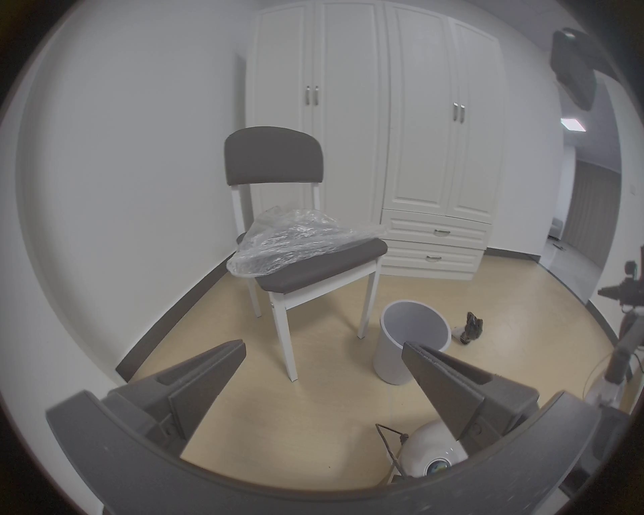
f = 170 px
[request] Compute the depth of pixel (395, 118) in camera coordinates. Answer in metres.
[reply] ~0.699 metres.
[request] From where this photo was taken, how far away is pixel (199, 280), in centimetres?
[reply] ~87.7 centimetres.
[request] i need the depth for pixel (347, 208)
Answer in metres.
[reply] ~0.972 metres.
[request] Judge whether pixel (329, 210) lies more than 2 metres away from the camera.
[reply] No.
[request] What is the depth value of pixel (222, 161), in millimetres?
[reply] ~951 millimetres.
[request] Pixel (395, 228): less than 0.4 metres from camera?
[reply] No.
